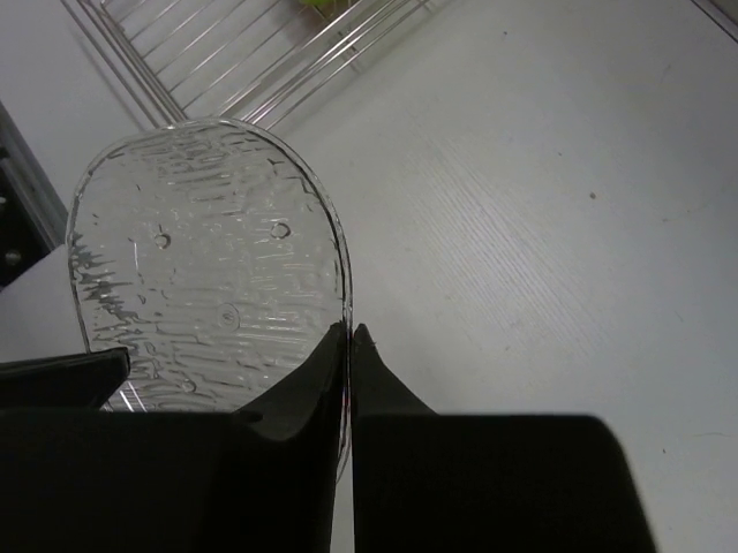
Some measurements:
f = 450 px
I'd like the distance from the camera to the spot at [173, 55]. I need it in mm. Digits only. 553
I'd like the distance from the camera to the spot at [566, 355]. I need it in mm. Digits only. 445
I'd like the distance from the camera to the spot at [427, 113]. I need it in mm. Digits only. 500
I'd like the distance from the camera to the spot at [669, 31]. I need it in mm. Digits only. 476
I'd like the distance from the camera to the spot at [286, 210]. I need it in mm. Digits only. 178
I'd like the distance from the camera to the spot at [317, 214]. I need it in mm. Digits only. 174
